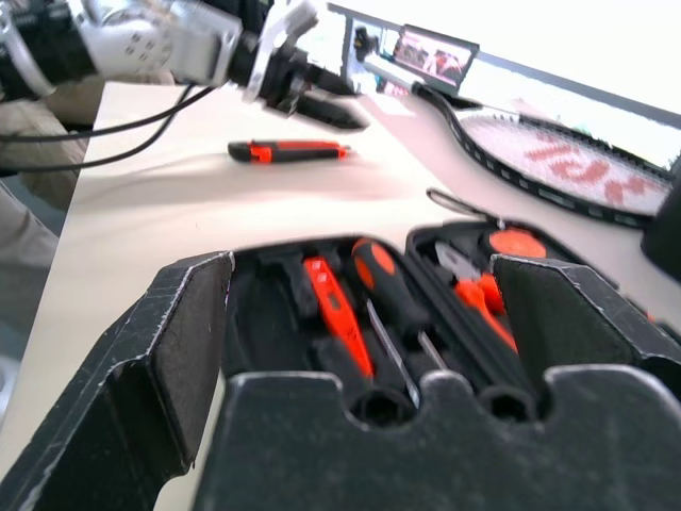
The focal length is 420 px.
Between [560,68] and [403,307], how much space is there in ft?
3.045

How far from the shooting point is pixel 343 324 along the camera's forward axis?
262 millimetres

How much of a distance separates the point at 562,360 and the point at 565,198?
17.97 inches

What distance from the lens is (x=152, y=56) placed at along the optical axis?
34.4 cm

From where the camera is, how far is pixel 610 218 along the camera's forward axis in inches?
18.09

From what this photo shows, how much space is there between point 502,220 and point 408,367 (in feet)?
0.637

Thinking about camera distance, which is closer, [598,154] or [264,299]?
[264,299]

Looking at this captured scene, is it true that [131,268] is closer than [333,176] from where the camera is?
Yes

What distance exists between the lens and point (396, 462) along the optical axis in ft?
0.137

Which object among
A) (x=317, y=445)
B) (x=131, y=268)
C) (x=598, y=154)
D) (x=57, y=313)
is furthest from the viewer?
(x=598, y=154)

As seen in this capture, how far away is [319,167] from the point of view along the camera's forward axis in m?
0.488

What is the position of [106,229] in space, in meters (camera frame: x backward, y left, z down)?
(-0.343, 0.186, -0.019)

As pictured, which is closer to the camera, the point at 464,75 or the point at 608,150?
the point at 608,150

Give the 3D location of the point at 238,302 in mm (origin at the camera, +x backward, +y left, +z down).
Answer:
(-277, 63, 32)

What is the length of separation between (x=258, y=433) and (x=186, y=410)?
29 millimetres

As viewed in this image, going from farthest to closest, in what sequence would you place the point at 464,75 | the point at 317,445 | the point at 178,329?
the point at 464,75, the point at 178,329, the point at 317,445

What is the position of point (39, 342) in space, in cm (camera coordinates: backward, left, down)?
(-25.0, 17.7, 5.3)

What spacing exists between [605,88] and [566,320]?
3.373 ft

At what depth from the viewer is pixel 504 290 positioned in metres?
0.099

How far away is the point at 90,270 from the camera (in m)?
0.303

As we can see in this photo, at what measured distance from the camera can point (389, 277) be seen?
0.292 metres

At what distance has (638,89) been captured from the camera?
0.837 m

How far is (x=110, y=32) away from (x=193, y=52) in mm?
63
